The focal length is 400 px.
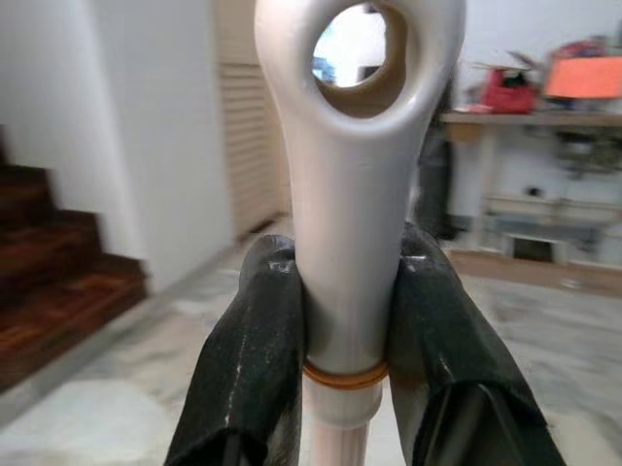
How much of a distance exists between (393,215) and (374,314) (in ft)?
0.072

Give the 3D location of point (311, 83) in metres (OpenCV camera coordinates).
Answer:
(0.000, -0.022, 0.058)

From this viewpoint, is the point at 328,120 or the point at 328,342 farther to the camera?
the point at 328,342

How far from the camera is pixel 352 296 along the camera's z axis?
0.245 ft

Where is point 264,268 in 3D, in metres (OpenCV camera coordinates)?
(-0.010, 0.007, 0.078)

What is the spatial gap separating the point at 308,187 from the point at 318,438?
0.267 ft

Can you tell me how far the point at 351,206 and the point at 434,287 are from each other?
0.87 inches

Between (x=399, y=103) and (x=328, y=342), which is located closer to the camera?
(x=399, y=103)

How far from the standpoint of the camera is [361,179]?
63mm

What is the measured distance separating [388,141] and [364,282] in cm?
2.7

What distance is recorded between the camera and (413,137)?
6.3 centimetres

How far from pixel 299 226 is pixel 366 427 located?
76 millimetres

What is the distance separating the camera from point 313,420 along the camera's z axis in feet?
0.352

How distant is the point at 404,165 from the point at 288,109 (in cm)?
2.1

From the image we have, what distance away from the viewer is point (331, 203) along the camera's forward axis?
2.58 inches

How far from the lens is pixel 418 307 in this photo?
2.70 inches

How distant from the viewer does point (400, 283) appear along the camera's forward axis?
0.252ft

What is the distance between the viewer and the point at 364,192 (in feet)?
0.209

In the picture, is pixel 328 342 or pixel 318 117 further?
pixel 328 342

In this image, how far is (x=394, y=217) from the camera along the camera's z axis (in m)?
0.068

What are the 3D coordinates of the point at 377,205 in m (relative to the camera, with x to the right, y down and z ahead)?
(0.011, -0.004, 0.065)
